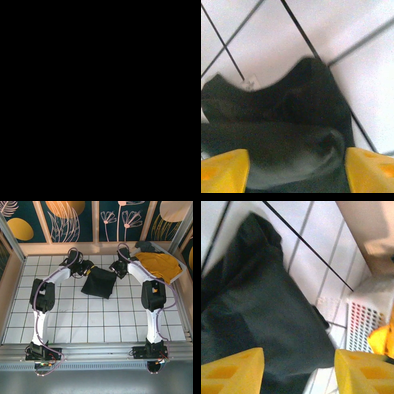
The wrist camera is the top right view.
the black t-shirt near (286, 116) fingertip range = 81 mm
